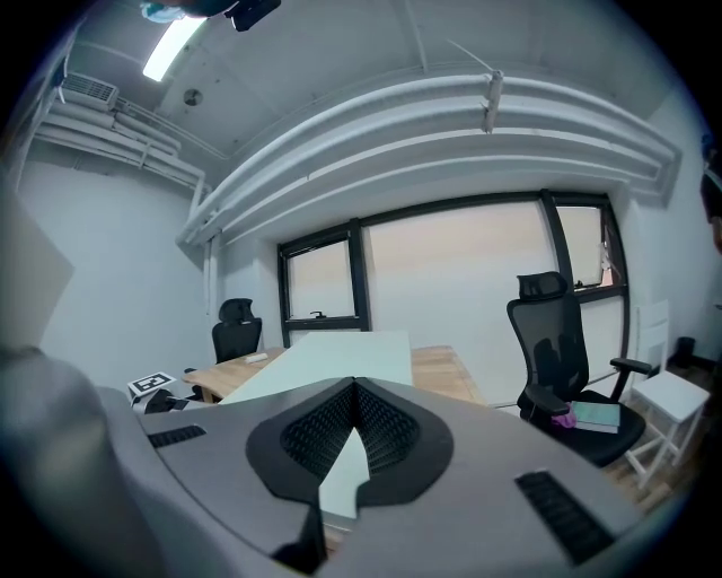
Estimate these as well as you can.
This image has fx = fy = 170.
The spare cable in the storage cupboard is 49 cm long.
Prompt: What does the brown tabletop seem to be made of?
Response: Wood, or something wood-look

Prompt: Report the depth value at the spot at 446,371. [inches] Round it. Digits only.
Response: 22

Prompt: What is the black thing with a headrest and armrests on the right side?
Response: An office chair

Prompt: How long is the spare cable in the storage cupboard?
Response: The spare cable is 49 cm long.

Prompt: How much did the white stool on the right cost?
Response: The photo doesn't show what the stool cost, so I can't tell.

